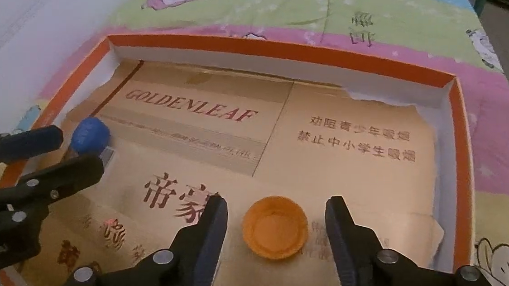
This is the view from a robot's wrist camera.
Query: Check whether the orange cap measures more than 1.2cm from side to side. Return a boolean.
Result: True
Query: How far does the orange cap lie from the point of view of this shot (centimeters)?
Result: Roughly 13.0cm
